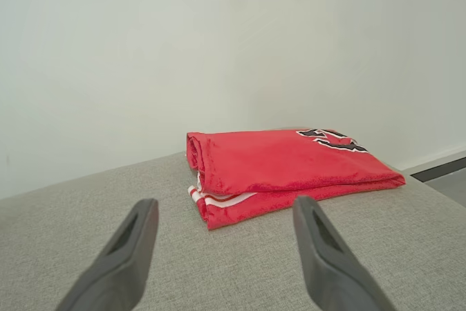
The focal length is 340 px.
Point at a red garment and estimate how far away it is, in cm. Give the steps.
Pixel: (260, 167)
Edges: (198, 181), (401, 174)
Size in the image = √((401 - 198)² + (181 - 174)²) = 203 px
Physical size ≈ 20.5 cm
Depth = focal length × physical size / size in the image = 340 × 20.5 / 203 = 34.3 cm
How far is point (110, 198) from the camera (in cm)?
38.1
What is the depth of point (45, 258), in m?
0.298
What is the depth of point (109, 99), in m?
0.606
